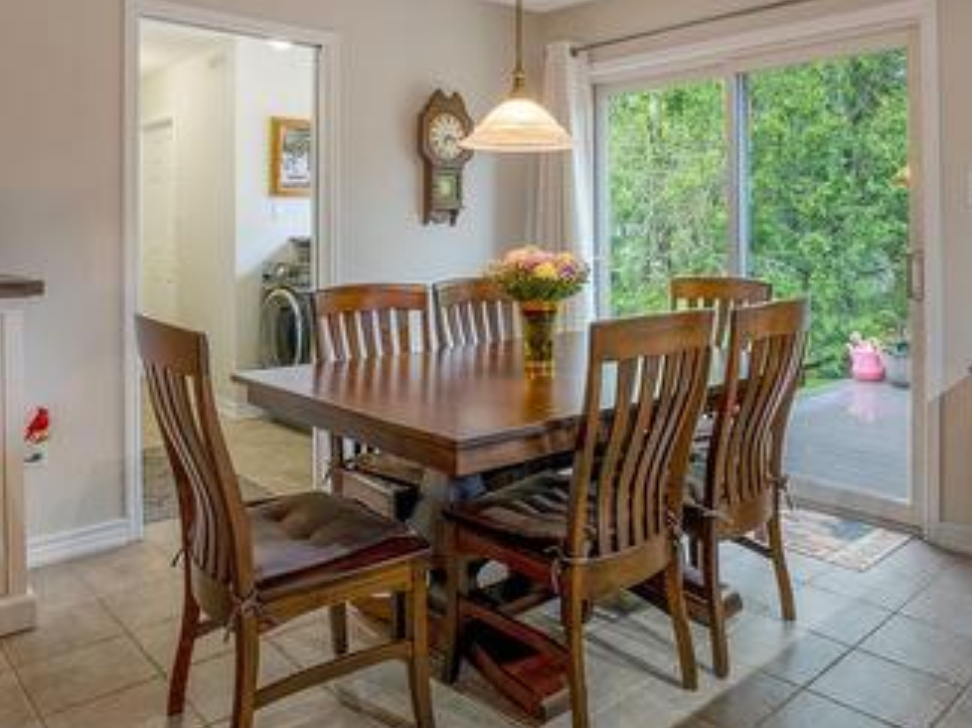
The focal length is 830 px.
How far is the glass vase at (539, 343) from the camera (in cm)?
260.2
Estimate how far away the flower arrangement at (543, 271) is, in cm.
251.2
